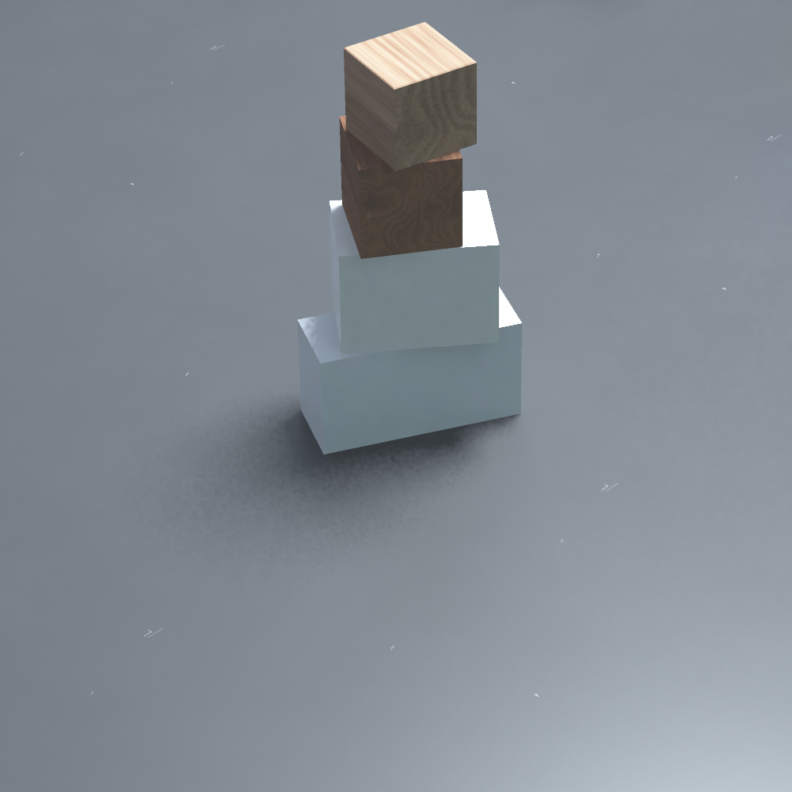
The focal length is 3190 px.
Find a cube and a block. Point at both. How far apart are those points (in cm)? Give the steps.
Cube: at (400, 201), depth ≈ 130.2 cm
Block: at (417, 288), depth ≈ 133.0 cm
Offset across the image ≈ 3.5 cm
Depth offset = 133.0 - 130.2 = 2.8 cm
Distance = √(offset across the image² + depth offset²) = √(3.5² + 2.8²) = 4.5 cm
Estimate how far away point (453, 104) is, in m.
1.285
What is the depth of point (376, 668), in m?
1.256
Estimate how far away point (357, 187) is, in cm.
129.8
